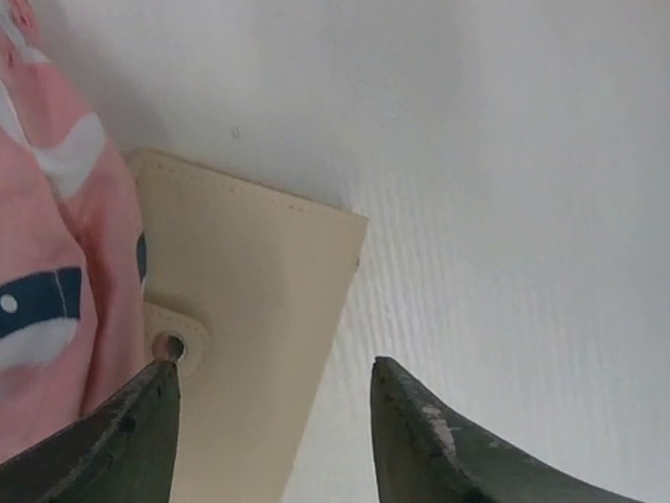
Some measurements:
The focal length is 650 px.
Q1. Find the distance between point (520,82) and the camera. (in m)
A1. Looks like 0.225 metres.

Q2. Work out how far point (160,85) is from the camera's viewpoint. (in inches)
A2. It's roughly 7.9 inches from the lens.

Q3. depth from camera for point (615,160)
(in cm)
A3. Approximately 23.6 centimetres.

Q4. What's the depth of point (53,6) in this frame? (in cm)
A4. The depth is 19.1 centimetres.

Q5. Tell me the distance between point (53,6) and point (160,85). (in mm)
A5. 38 millimetres

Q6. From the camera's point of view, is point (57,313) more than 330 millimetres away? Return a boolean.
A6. False

